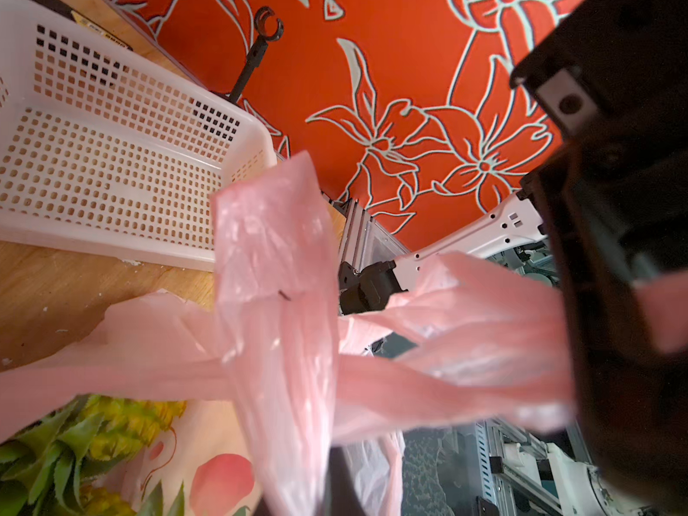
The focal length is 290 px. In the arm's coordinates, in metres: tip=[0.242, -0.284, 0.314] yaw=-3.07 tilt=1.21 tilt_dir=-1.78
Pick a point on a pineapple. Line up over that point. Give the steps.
Pineapple: at (33, 477)
Going straight down, the gripper lands at: (135, 460)
Error right in the image ≈ -0.071 m
Error up in the image ≈ -0.014 m
Image right, in the arm's axes = (cos(yaw), sin(yaw)) = (cos(-3.07), sin(-3.07)) = (-0.997, -0.072)
Image up, in the arm's axes = (-sin(yaw), cos(yaw)) = (0.072, -0.997)
Move = error right × image right + error up × image up = -0.071 × (-0.997, -0.072) + (-0.014) × (0.072, -0.997) = (0.070, 0.019) m
Goal = tip + move = (0.242, -0.284) + (0.070, 0.019) = (0.312, -0.265) m
Length of the move = √(0.070² + 0.019²) = 0.073 m
Lined up to begin with (within 0.02 m)? 0.073 ≥ 0.02, so no
